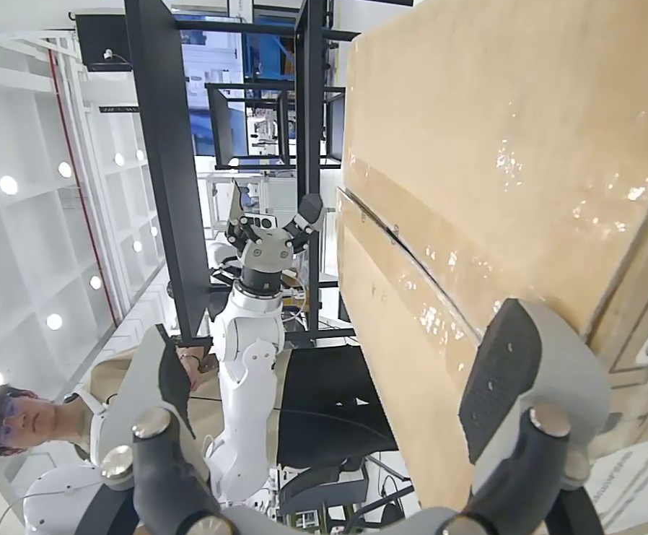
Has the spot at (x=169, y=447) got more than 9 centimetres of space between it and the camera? no
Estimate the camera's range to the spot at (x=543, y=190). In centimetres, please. 9.2 centimetres
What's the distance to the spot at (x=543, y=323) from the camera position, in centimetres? 8.2 centimetres
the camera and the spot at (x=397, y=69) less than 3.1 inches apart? no
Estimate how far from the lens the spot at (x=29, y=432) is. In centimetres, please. 83.5 centimetres
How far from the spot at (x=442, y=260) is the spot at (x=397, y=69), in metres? 0.116 metres
